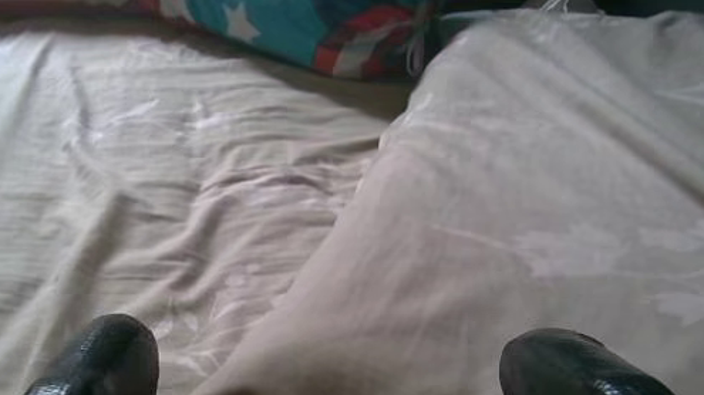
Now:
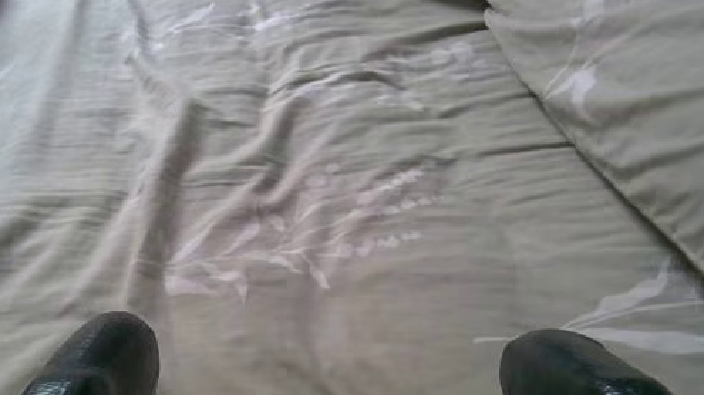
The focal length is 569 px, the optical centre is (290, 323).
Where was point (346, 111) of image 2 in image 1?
[272, 212]
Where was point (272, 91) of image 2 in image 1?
[203, 187]
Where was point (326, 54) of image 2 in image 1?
[260, 156]
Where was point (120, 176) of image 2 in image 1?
[39, 263]
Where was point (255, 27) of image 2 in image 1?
[195, 125]
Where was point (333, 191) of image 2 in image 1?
[250, 291]
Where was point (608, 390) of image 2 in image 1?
on the gripper
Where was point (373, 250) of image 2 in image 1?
hidden
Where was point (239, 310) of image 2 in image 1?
out of view
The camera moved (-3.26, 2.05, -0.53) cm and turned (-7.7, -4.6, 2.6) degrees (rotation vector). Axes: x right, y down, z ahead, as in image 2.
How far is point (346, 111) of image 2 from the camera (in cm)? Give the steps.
Same point in image 1: (272, 212)
Lens distortion: small
With the camera's turn undone = (272, 212) rotated by (7.7, 4.6, -2.6) degrees = (311, 130)
Parallax in x = 311 - 346 = -35 px
Pixels from centre = 311 - 290 = 21 px
Depth = (focal length · move right - pixels from centre · move ahead) / parallax = (569 · (-3.26) - 21 · (-0.53)) / (-35) = (-1854.94 - (-11.13)) / (-35) = -1843.81 / (-35) = 52.7 cm
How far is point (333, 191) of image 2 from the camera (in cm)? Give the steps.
Same point in image 1: (250, 291)
Lens distortion: small
With the camera's turn undone = (250, 291) rotated by (7.7, 4.6, -2.6) degrees = (292, 214)
Parallax in x = 292 - 333 = -41 px
Pixels from centre = 292 - 290 = 2 px
Depth = (focal length · move right - pixels from centre · move ahead) / parallax = (569 · (-3.26) - 2 · (-0.53)) / (-41) = (-1854.94 - (-1.06)) / (-41) = -1853.88 / (-41) = 45.2 cm
